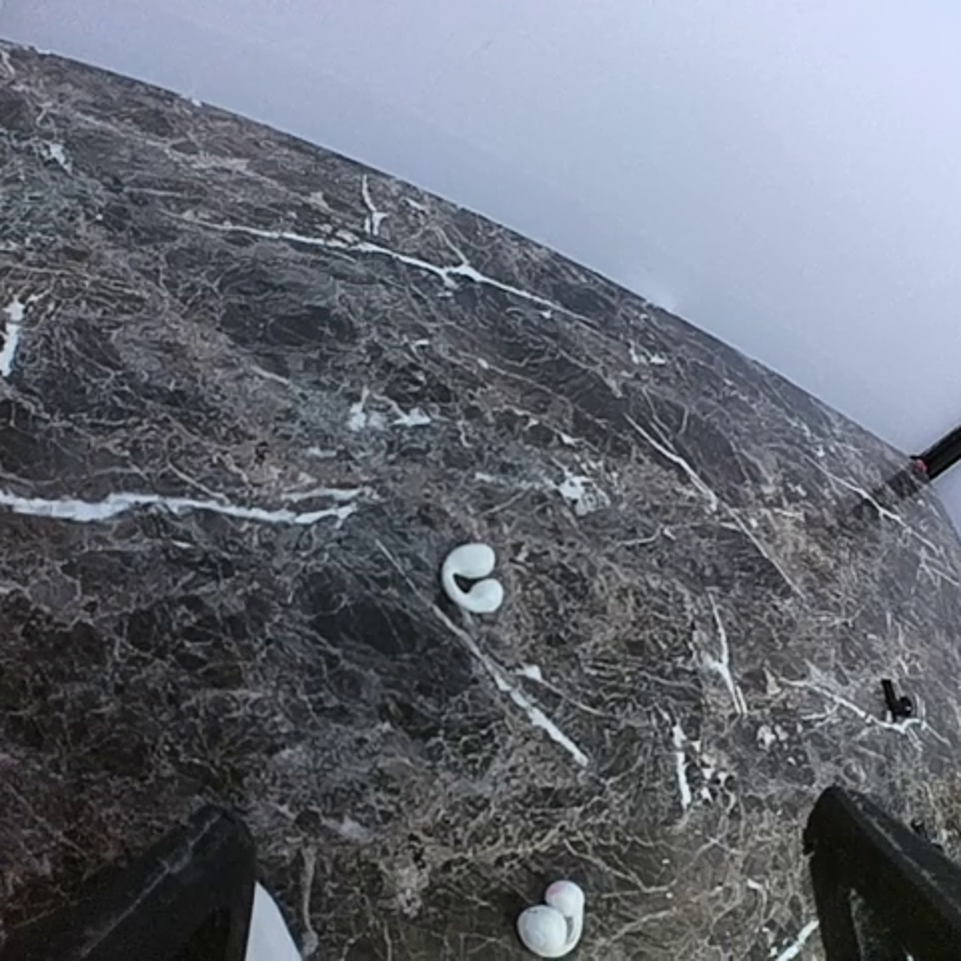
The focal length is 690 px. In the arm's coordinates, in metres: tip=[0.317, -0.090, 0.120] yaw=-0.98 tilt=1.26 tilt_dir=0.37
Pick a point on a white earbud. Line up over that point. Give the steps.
White earbud: at (469, 561)
Where the gripper would land: (302, 912)
Gap right in the picture ≈ 0.041 m
Gap up in the picture ≈ 0.136 m
Picture right, in the arm's axes = (cos(yaw), sin(yaw)) = (cos(-0.98), sin(-0.98)) = (0.557, -0.830)
Picture up, in the arm's axes = (-sin(yaw), cos(yaw)) = (0.830, 0.557)
Move = gap right × picture right + gap up × picture up = 0.041 × (0.557, -0.830) + 0.136 × (0.830, 0.557) = (0.136, 0.042) m
New position = tip + move = (0.317, -0.090) + (0.136, 0.042) = (0.453, -0.048) m
Length of the move = √(0.136² + 0.042²) = 0.142 m
Lined up already (within 0.02 m)? 0.142 ≥ 0.02, so no
